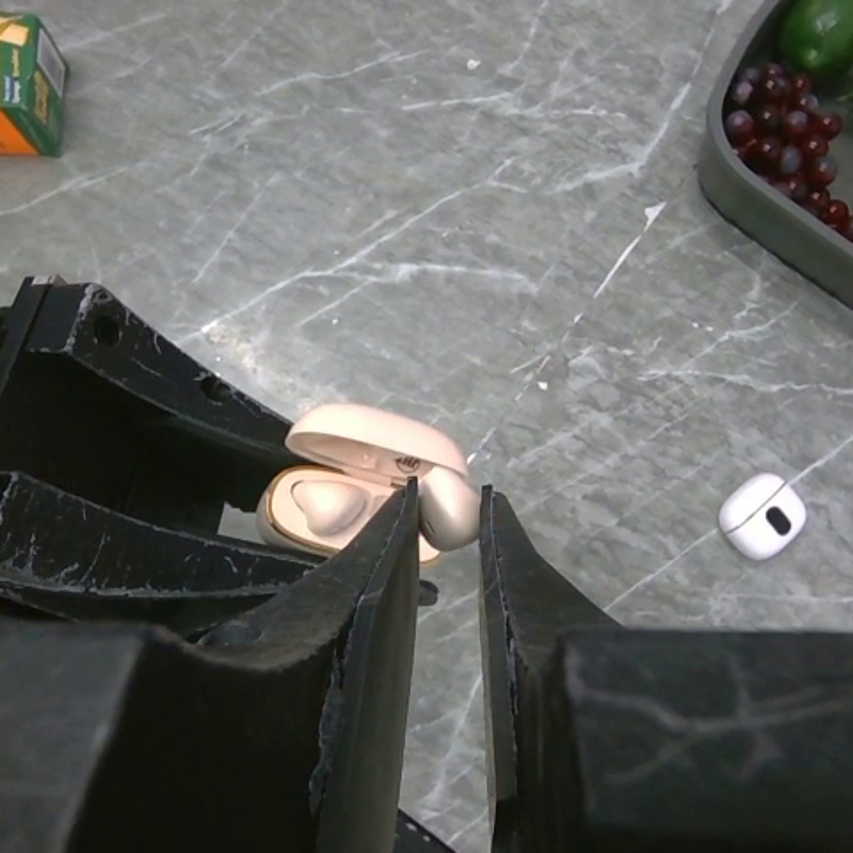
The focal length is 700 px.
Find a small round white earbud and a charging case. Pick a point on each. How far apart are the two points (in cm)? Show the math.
Small round white earbud: pixel (331, 505), depth: about 18.6 cm
Charging case: pixel (366, 448), depth: about 19.3 cm
Gap across the image: about 1.7 cm
Depth gap = 19.3 - 18.6 = 0.7 cm
Distance = sqrt(gap across the image^2 + depth gap^2) = sqrt(1.7^2 + 0.7^2) = 1.8 cm
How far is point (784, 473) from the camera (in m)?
0.468
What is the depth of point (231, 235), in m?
0.462
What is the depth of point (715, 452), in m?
0.466
